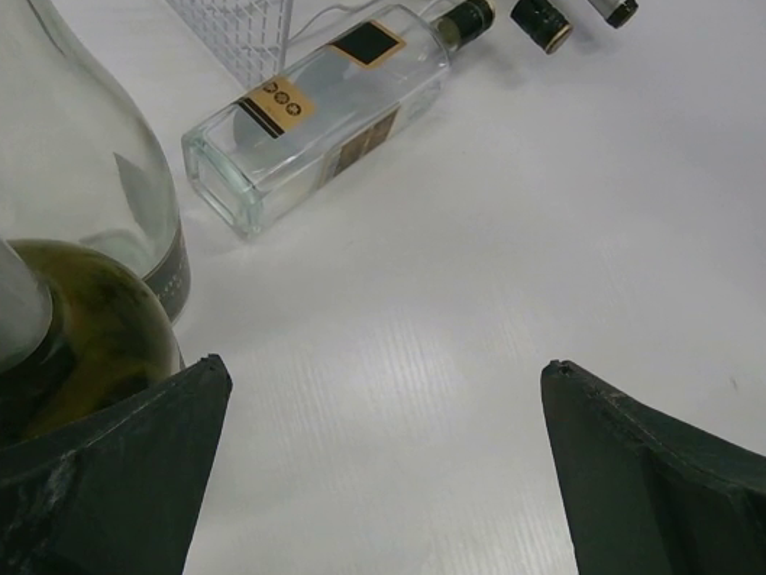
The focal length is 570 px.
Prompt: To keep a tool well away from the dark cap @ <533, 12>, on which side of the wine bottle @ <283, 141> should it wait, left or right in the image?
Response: left

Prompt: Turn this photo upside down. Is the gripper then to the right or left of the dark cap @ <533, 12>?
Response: right

